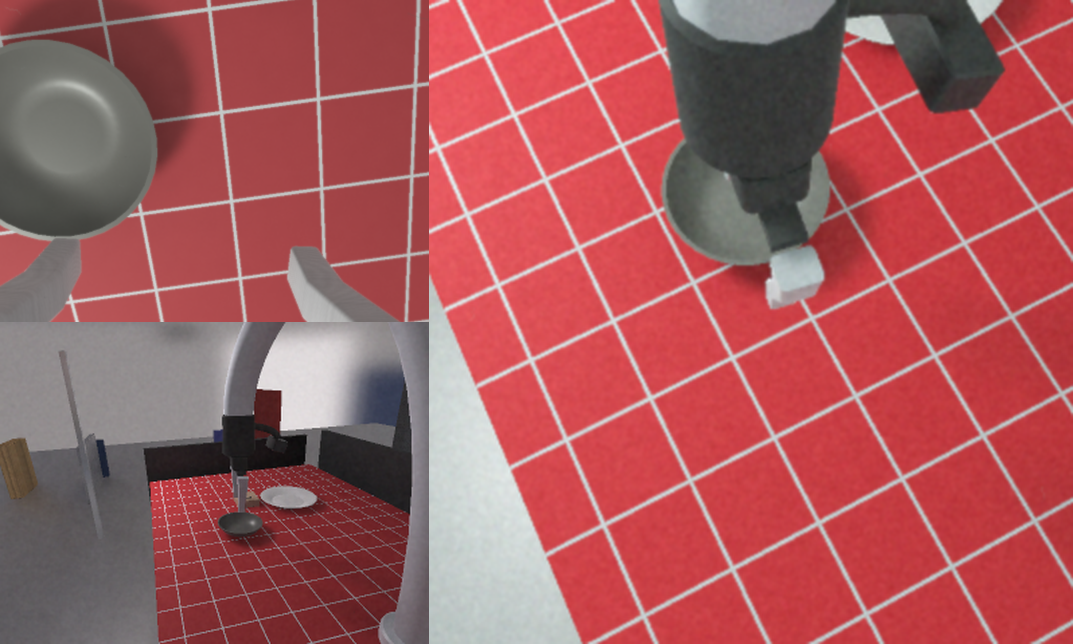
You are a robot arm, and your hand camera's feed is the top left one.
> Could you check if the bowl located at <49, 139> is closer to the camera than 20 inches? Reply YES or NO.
YES
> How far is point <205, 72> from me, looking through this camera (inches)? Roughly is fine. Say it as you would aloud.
eight inches
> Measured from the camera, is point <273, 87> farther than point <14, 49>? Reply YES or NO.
YES
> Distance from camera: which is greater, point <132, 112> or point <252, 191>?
point <252, 191>
